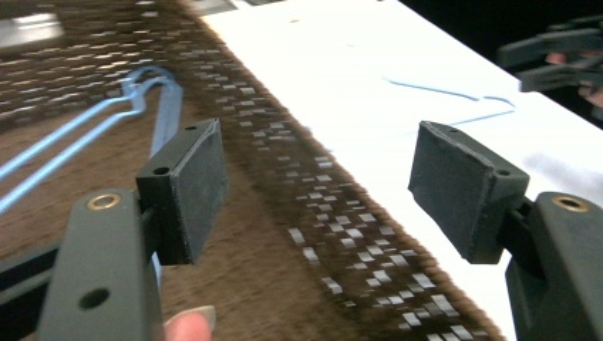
[request] Pixel (x=300, y=68) or pixel (x=295, y=279), farther from camera?
[reply] pixel (x=300, y=68)
[request] What's the distance between pixel (x=300, y=68) and pixel (x=191, y=81), in m? Leave out the unit.
[reply] 0.181
[request] Taking depth into account, what's the distance between pixel (x=80, y=111) and pixel (x=295, y=279), in m? Leave out the unit.
[reply] 0.268
[request] depth of pixel (x=144, y=95)
Give it in m. Leave out the unit.
[reply] 0.335
[request] Tell me: pixel (x=353, y=283) or pixel (x=528, y=323), which is nearer the camera?
[reply] pixel (x=528, y=323)
